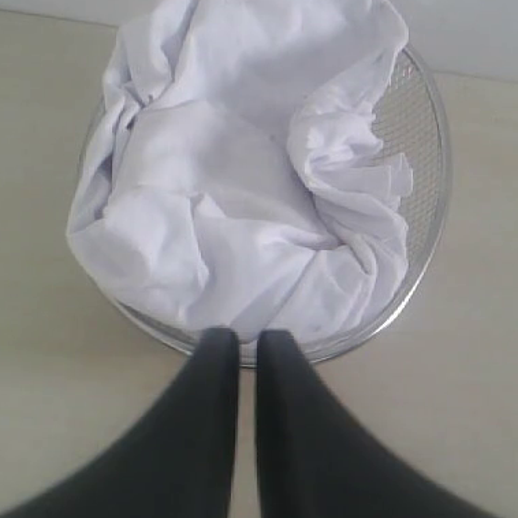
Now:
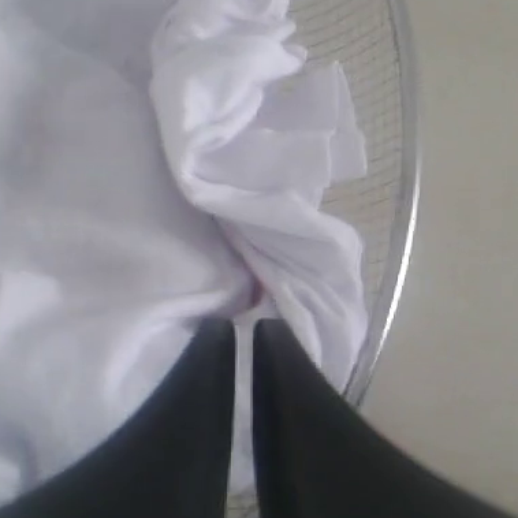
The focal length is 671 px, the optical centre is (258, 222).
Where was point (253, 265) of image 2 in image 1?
[339, 232]
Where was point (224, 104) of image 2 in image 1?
[331, 143]
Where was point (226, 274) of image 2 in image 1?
[323, 231]
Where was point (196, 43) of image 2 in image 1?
[316, 115]
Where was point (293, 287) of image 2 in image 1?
[363, 238]
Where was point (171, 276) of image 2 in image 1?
[291, 221]
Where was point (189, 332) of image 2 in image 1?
[300, 245]
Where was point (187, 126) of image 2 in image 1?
[308, 146]
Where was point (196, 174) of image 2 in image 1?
[311, 172]
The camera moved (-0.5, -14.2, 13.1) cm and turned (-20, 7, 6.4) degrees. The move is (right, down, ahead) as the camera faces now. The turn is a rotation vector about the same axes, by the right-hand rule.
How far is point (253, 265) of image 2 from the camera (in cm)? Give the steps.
Match in image 1: (339, 232)
Lens distortion: small
Corrected for the turn = (339, 232) rotated by (20, -7, -6.4) degrees = (245, -15)
Shift in y = -15 - 265 = -280 px
Pixels from centre = -15 - 222 = -237 px
Depth = (focal length * move down - pixels from centre * move ahead) / shift = (671 * (-14.2) - (-237) * 13.1) / (-280) = (-9528.2 - (-3104.7)) / (-280) = -6423.5 / (-280) = 22.9 cm
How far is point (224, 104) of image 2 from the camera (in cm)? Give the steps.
Match in image 1: (331, 143)
Lens distortion: small
Corrected for the turn = (331, 143) rotated by (20, -7, -6.4) degrees = (227, -118)
Shift in y = -118 - 104 = -222 px
Pixels from centre = -118 - 222 = -340 px
Depth = (focal length * move down - pixels from centre * move ahead) / shift = (671 * (-14.2) - (-340) * 13.1) / (-222) = (-9528.2 - (-4454)) / (-222) = -5074.2 / (-222) = 22.9 cm
